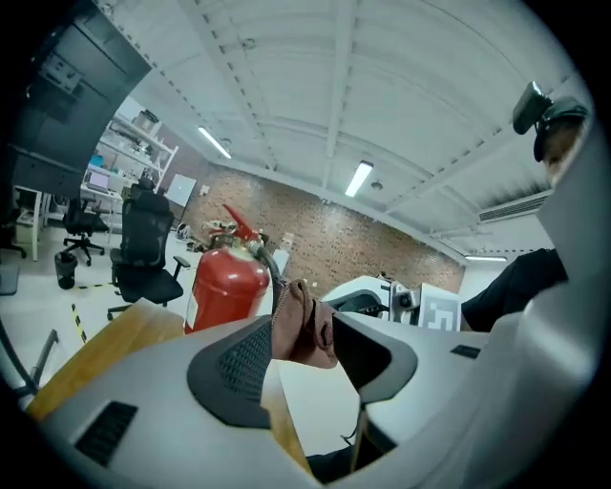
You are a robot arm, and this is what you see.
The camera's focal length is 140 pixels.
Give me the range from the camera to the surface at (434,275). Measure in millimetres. About 3267 mm
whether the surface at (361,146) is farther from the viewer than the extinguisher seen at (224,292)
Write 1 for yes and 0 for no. 1
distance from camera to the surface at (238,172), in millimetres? About 3659 mm
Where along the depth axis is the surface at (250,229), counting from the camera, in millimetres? About 228 mm
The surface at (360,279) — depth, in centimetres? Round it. About 20 cm
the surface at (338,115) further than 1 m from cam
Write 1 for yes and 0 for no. 1
